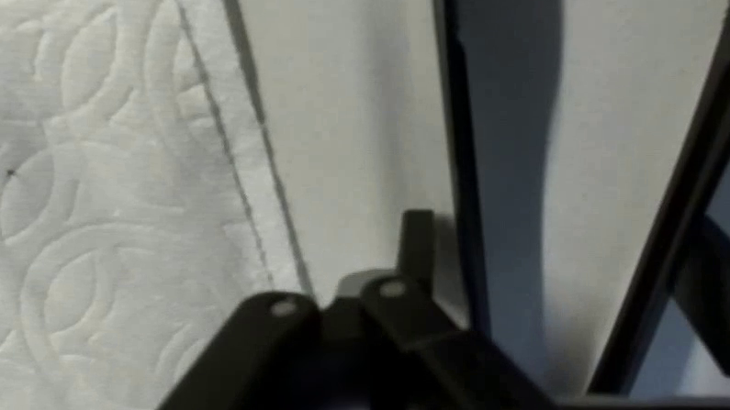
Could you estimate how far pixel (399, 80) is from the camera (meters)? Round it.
0.16 m
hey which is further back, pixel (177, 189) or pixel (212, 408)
Pixel (177, 189)
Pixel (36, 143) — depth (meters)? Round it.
0.16 m
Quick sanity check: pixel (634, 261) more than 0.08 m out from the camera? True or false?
True
